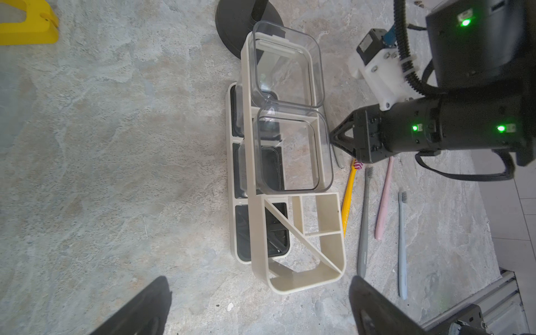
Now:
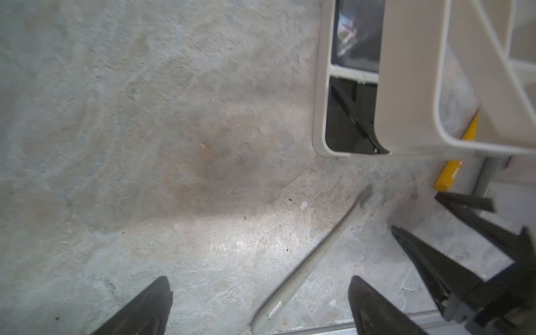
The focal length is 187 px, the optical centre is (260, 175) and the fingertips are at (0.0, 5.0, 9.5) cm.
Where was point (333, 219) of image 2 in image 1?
[256, 311]
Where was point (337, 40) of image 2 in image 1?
[239, 177]
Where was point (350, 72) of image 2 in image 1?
[248, 200]
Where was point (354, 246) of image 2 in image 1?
[278, 330]
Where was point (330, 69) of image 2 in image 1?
[234, 201]
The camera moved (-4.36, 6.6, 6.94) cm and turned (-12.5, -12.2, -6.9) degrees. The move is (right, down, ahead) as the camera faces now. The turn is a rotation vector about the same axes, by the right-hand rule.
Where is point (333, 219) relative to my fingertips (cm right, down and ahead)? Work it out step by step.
In image 1: (256, 311)
Lens distortion: small
With the camera's turn undone = (256, 311) rotated by (12.5, 12.2, 6.9) degrees = (282, 258)
Disparity in x = 282 - 333 = -51 px
Pixels from centre = 282 - 260 = 22 px
Depth = (focal length * move right - pixels from centre * move ahead) / disparity = (187 * (-4.36) - 22 * 6.94) / (-51) = (-815.32 - 152.68) / (-51) = -968 / (-51) = 19.0 cm
Right of the camera ≈ 7.4 cm
Down from the camera ≈ 4.2 cm
Offset = (right, down, depth) - fingertips = (7.4, 4.2, 19.0) - (0.0, 5.0, 9.5) = (7.4, -0.8, 9.5) cm
Would the fingertips close on that exact spot? no
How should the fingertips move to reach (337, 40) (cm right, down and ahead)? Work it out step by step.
In image 1: (239, 177)
Lens distortion: small, but non-square pixels can throw off triangulation
Depth ≈ 17.8 cm
Right of the camera ≈ 7.3 cm
Down from the camera ≈ -12.1 cm
Offset = (right, down, depth) - fingertips = (7.3, -12.1, 17.8) - (0.0, 5.0, 9.5) = (7.3, -17.1, 8.3) cm
Would the fingertips close on that exact spot? no
